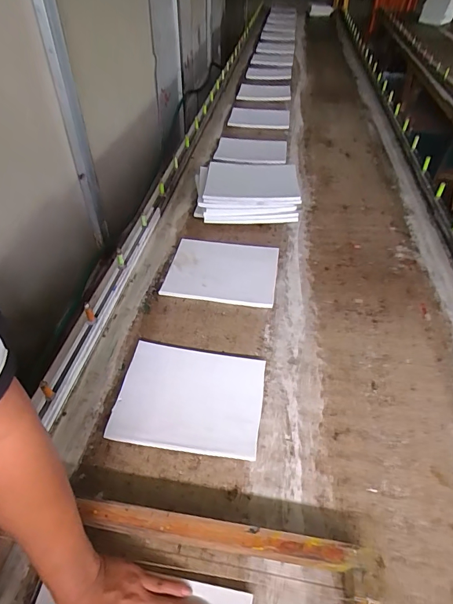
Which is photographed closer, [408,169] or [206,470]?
[206,470]

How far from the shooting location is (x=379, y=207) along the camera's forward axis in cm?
114.0

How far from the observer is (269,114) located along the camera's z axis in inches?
59.39

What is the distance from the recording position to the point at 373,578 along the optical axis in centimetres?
44.8

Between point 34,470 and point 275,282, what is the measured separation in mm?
637

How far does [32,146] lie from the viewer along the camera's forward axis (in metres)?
1.16

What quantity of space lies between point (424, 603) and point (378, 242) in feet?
2.61

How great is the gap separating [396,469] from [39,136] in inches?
50.75

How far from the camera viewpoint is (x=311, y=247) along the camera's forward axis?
100.4 cm

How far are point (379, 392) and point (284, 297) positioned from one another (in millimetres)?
291

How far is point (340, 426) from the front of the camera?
0.64 m

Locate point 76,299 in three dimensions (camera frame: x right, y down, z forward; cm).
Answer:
(-57.7, -0.7, 140.0)

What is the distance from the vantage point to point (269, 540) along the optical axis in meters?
0.47

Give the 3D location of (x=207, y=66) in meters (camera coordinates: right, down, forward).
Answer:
(-0.128, -1.522, 2.442)

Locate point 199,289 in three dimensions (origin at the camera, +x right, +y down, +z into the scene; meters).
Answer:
(-0.064, -0.028, 0.871)

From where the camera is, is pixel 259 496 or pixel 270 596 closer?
pixel 270 596

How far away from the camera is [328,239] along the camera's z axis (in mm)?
1020

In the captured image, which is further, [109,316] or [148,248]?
[148,248]

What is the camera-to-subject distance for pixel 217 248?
976 mm

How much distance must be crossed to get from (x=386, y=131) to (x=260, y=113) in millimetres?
496

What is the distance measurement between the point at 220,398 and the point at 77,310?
932mm

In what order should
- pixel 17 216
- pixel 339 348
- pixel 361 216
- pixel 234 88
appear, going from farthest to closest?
pixel 234 88 > pixel 17 216 > pixel 361 216 > pixel 339 348

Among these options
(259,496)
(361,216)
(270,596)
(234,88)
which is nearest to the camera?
(270,596)
